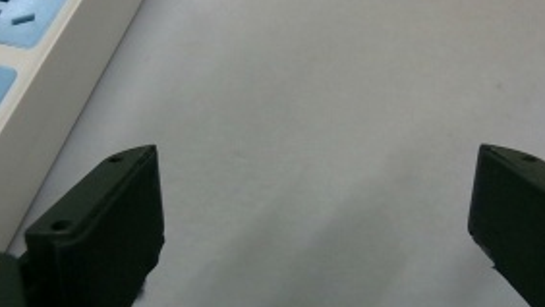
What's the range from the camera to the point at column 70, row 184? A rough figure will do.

0.15 m, roughly.

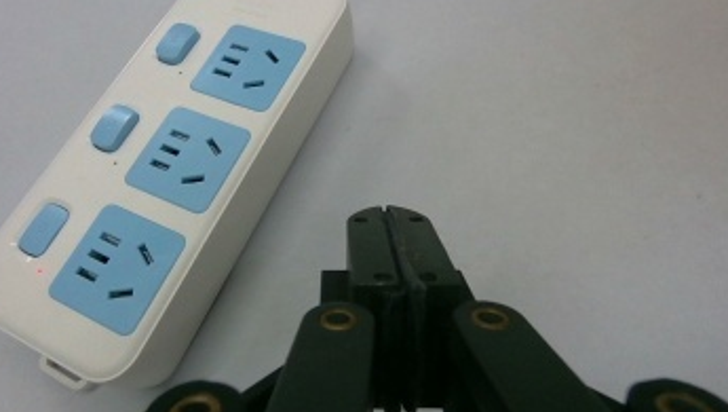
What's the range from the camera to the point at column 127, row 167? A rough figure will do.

0.16 m, roughly.

